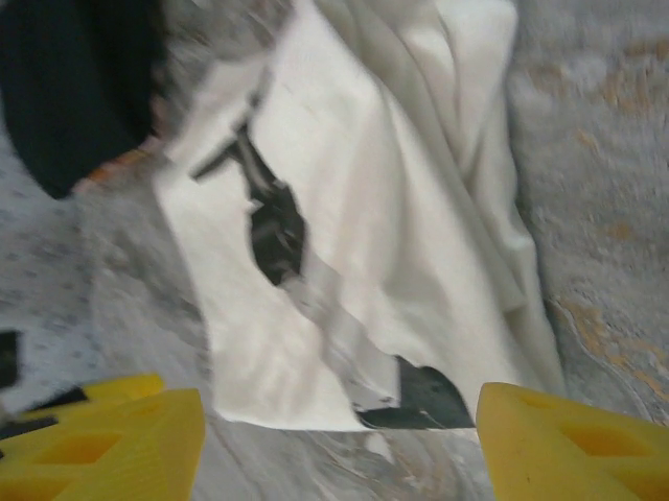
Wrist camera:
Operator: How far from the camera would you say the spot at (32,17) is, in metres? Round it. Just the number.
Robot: 0.41
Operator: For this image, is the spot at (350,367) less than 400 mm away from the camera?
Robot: Yep
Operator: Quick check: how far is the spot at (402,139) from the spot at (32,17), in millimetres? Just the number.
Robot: 446
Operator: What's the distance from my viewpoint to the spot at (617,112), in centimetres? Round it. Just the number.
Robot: 15
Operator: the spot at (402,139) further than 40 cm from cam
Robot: Nope
